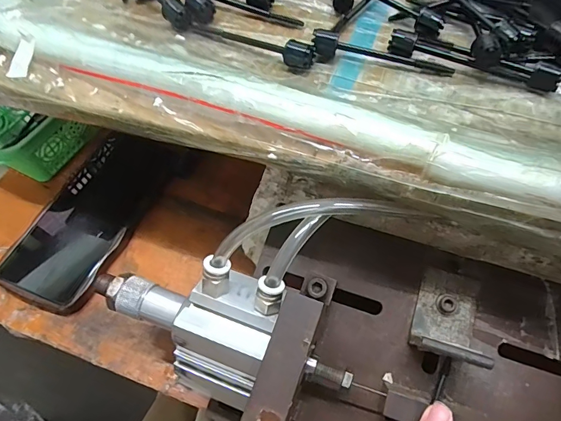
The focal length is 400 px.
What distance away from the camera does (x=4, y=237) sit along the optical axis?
0.353 metres

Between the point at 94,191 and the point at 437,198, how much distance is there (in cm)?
34.7

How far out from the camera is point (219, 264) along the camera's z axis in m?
0.211

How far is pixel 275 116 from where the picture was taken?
0.208 meters

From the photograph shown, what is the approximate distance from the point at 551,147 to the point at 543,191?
0.039 m

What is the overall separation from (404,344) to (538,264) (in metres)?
0.108

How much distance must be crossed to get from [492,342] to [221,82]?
0.727ft

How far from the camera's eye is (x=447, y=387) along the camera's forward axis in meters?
0.236

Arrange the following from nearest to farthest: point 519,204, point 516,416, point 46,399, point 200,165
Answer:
1. point 519,204
2. point 516,416
3. point 200,165
4. point 46,399

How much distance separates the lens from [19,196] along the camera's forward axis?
37.3cm

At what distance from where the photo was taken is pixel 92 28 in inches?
10.17

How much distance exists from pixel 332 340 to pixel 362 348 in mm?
20

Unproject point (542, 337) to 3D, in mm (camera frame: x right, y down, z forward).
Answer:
(160, 77, 234)

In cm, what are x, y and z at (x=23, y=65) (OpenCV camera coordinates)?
(-15.9, -9.0, 25.5)

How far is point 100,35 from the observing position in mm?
255

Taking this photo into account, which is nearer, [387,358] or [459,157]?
[459,157]

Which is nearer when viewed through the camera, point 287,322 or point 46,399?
point 287,322

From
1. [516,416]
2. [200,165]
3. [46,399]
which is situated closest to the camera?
[516,416]

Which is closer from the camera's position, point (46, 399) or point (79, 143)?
point (79, 143)

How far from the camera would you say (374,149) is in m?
0.194

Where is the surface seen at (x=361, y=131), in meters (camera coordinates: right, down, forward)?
(0.040, -0.039, 0.194)

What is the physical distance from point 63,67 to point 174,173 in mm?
133

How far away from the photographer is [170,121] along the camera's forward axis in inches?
8.91
